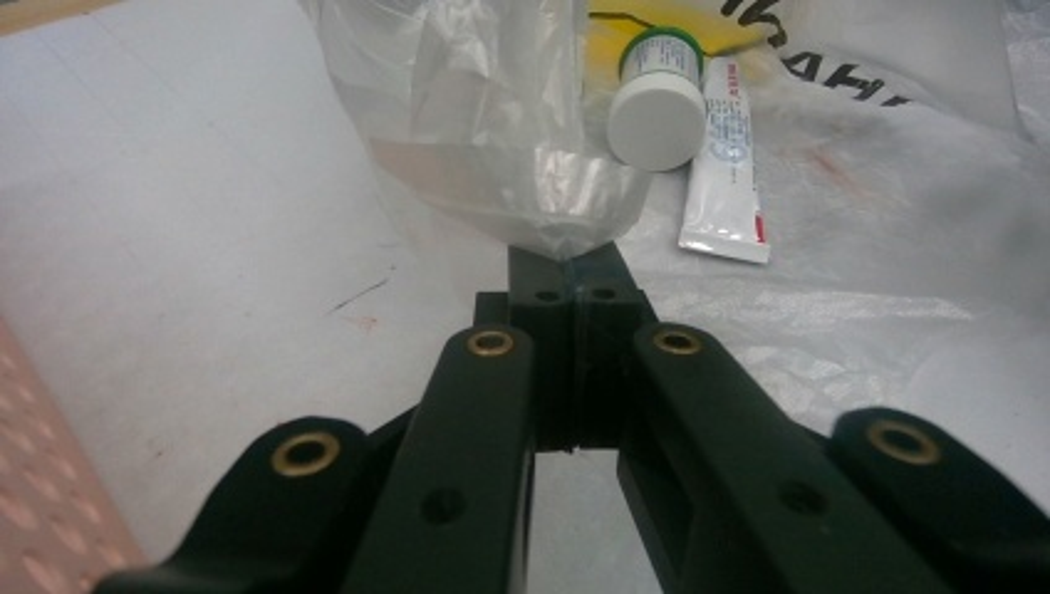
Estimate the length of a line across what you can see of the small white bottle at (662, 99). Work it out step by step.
Physical span ≈ 3.4 cm
Opposite edges: (615, 99), (702, 99)
Apparent span = 702 − 615 = 87 px
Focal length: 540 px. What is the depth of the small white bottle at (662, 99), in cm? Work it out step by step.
Distance from the camera = focal length × physical span ÷ apparent span = 540 × 3.4 ÷ 87 = 21.1 cm
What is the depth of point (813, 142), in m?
0.254
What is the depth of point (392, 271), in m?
0.199
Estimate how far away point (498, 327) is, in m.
0.084
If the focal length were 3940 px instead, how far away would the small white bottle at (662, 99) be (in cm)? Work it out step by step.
Distance from the camera = focal length × physical span ÷ apparent span = 3940 × 3.4 ÷ 87 = 154.0 cm
